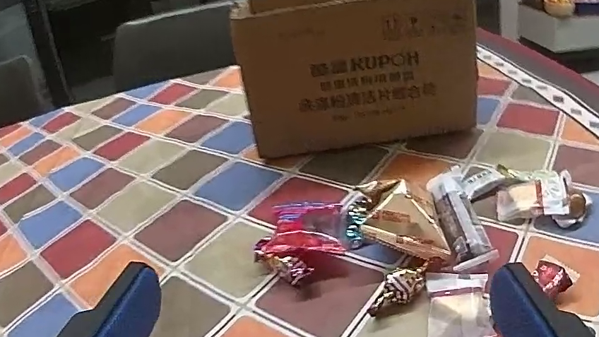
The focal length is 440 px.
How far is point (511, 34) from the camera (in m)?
2.590
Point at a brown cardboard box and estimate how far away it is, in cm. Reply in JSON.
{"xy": [339, 66], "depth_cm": 39.5}
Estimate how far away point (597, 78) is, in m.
2.188
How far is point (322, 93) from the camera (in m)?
0.409
